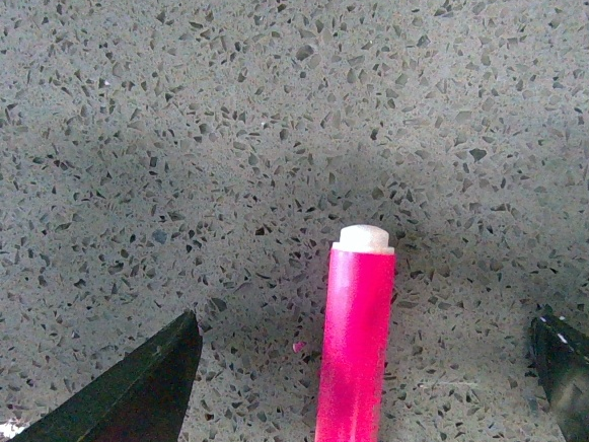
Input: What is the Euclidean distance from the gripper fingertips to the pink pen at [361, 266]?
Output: approx 1.8 centimeters
